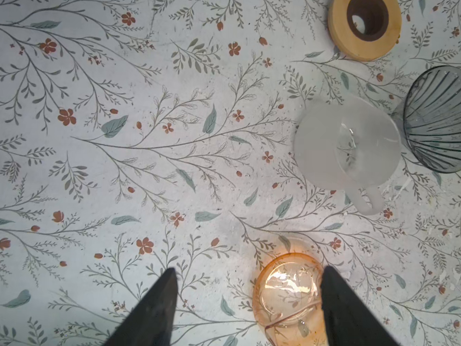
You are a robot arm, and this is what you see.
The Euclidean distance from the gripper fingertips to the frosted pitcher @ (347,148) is 10.8 in.
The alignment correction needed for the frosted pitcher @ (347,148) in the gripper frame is 5.6 in to the right and 2.3 in down.
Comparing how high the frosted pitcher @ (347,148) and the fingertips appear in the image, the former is higher.
